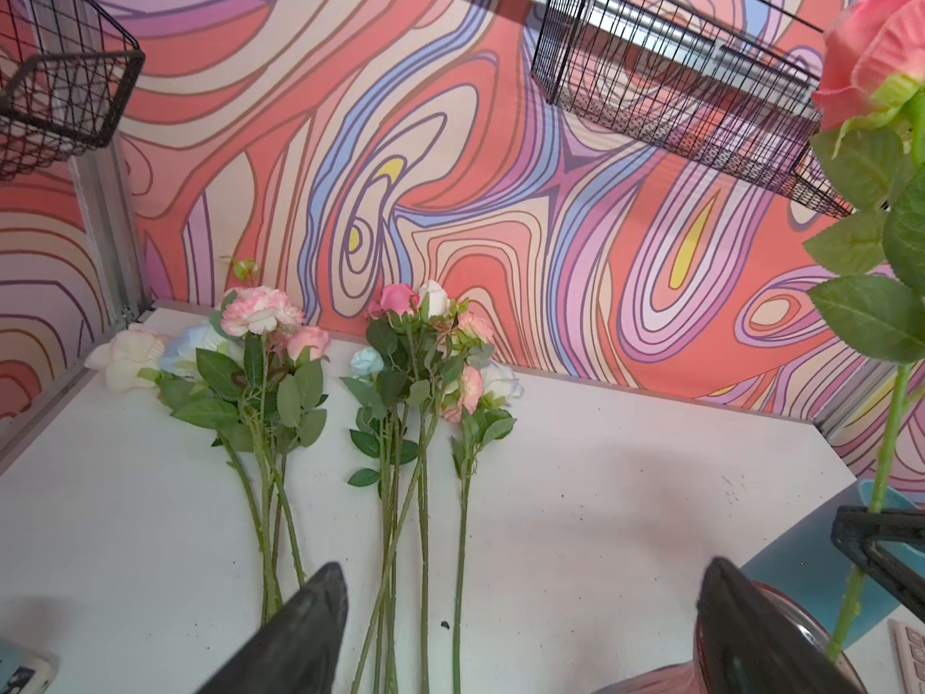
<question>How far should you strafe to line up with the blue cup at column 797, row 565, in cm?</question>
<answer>25.1 centimeters right</answer>
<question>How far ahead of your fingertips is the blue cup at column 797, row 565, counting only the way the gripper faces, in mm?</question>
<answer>~200 millimeters</answer>
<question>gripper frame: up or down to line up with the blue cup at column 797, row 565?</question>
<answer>down</answer>
